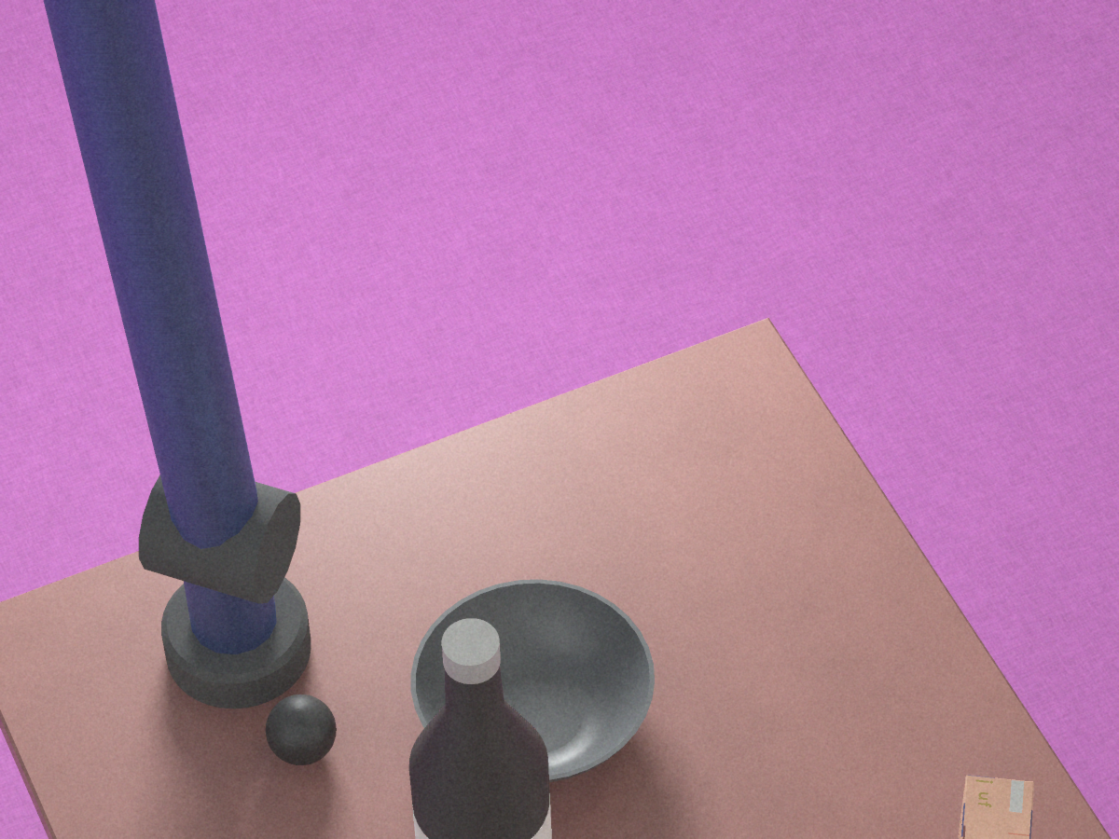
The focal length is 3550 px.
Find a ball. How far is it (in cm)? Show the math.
Pixel: (300, 730)
Edges: (266, 729), (336, 729)
Span in the image = 336 - 266 = 70 px
Actual span ≈ 4.2 cm
Depth = focal length × actual span / span in the image = 3550 × 4.2 / 70 = 213.0 cm
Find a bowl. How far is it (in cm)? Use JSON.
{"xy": [553, 667], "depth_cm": 219.1}
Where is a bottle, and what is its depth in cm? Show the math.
Pixel: (478, 751)
Edges: (422, 731), (533, 727)
Span in the image = √((533 - 422)² + (731 - 727)²) = 111 px
Actual span ≈ 6.0 cm
Depth = focal length × actual span / span in the image = 3550 × 6.0 / 111 = 191.9 cm
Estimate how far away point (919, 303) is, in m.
3.35
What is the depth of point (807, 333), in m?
3.33
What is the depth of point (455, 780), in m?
1.90
